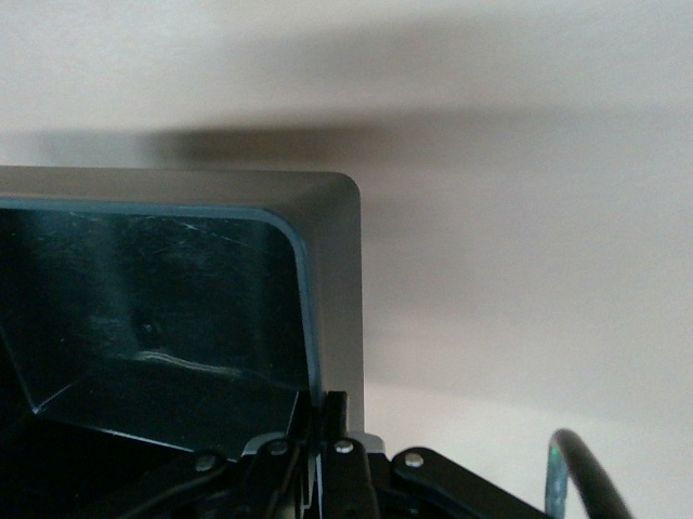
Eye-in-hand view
1. Tell me: the point at [512, 55] or the point at [131, 470], which is nearer the camera?
A: the point at [131, 470] B: the point at [512, 55]
B
2. Along the viewing direction, how far away is the point at [461, 261]?
A: 32.7 centimeters B: 52.2 centimeters
A
3. How far away does the point at [340, 80] sit from the point where this was shot?
A: 98.6 centimeters B: 43.0 centimeters C: 28.4 centimeters D: 65.1 centimeters
C
4. Please compute the straight-line distance between the point at [461, 261] and the point at [512, 55].
A: 24.0 centimeters B: 14.6 centimeters
B
5. Depth reading at the point at [597, 290]?
A: 14.6 centimeters B: 30.8 centimeters
B
